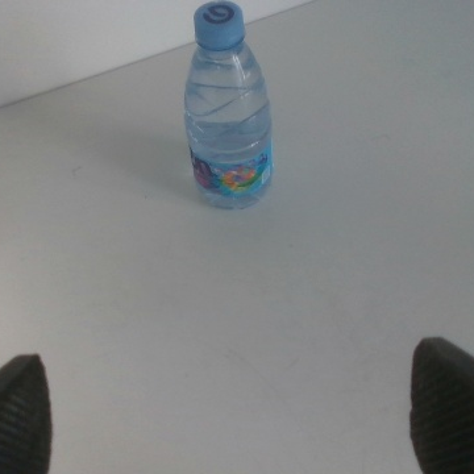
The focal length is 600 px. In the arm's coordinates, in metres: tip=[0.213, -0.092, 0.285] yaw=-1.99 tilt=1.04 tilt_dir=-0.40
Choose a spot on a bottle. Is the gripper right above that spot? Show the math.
Bottle: pixel (227, 104)
Where the gripper would land: below the image
Gap right in the image ≈ -0.001 m
Gap up in the image ≈ 0.277 m
Image right, in the arm's axes = (cos(yaw), sin(yaw)) = (cos(-1.99), sin(-1.99)) = (-0.407, -0.913)
Image up, in the arm's axes = (-sin(yaw), cos(yaw)) = (0.913, -0.407)
Move = gap right × image right + gap up × image up = -0.001 × (-0.407, -0.913) + 0.277 × (0.913, -0.407) = (0.253, -0.112) m
Goal = tip + move = (0.213, -0.092) + (0.253, -0.112) = (0.466, -0.204) m
Distance to move = √(0.253² + (-0.112)²) = 0.277 m
Lined up (within 0.02 m)? 0.277 ≥ 0.02, so no
